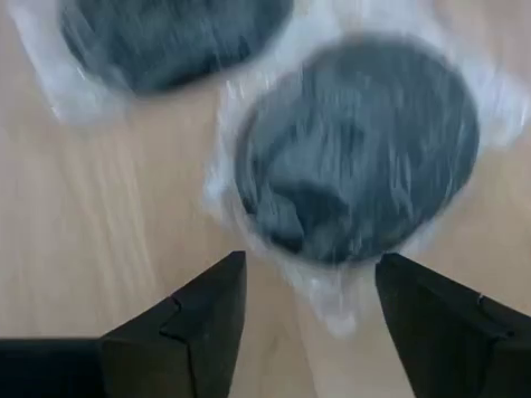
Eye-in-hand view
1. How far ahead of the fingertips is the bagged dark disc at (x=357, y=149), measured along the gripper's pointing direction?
I'd say 4.0 centimetres.
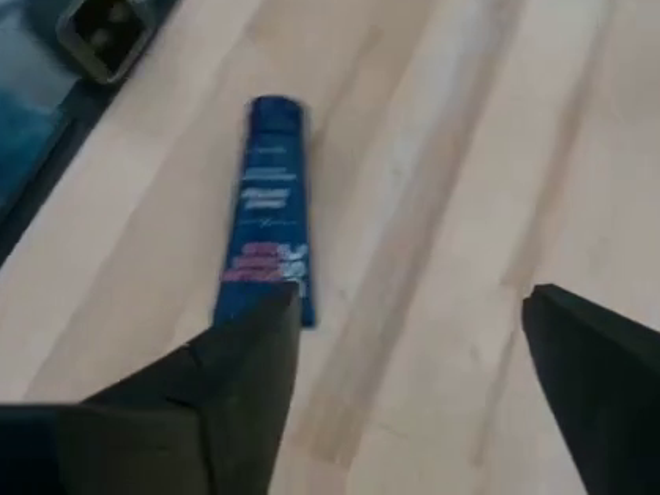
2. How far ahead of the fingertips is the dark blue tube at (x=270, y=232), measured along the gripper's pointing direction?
I'd say 11.0 centimetres.
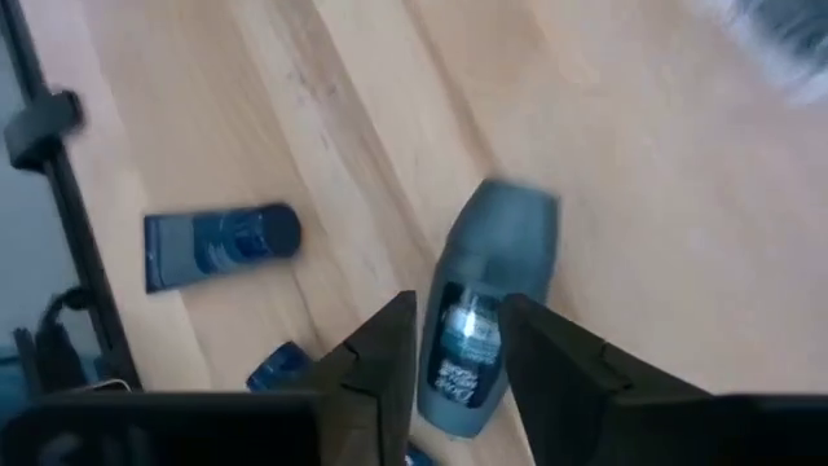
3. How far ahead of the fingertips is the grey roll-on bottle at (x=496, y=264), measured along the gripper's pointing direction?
I'd say 4.9 centimetres.
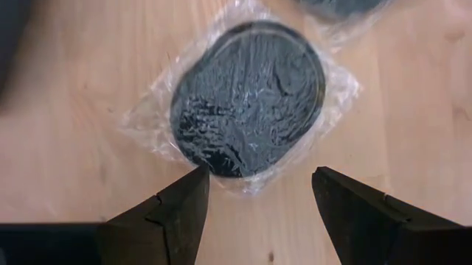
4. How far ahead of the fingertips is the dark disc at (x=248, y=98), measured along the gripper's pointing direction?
I'd say 4.3 centimetres.
